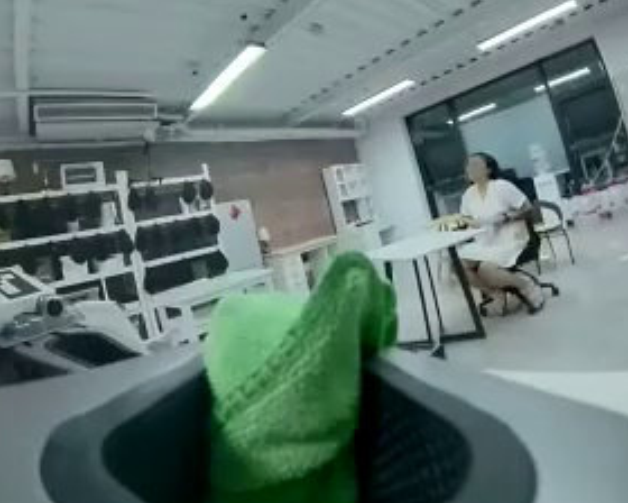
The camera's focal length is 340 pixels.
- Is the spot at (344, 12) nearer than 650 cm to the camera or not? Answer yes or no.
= yes
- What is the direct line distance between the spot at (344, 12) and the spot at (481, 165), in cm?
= 188.8
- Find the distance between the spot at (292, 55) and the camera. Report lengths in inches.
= 129.6
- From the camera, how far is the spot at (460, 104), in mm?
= 4709
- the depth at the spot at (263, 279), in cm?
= 266.8
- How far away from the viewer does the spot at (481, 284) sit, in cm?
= 253.1
